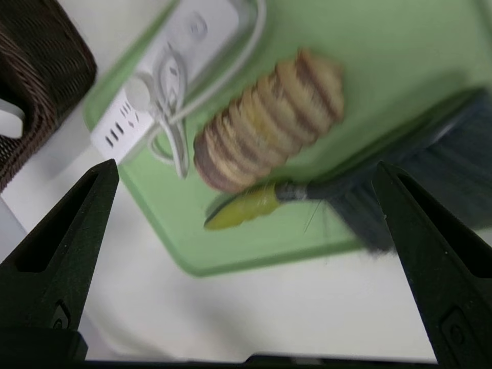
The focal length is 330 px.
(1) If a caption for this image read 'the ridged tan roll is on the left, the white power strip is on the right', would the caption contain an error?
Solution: yes
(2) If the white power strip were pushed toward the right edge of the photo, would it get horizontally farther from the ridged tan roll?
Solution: no
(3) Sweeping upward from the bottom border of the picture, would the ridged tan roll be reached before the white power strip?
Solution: yes
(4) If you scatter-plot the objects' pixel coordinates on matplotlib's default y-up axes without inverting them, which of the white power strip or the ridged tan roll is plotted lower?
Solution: the white power strip
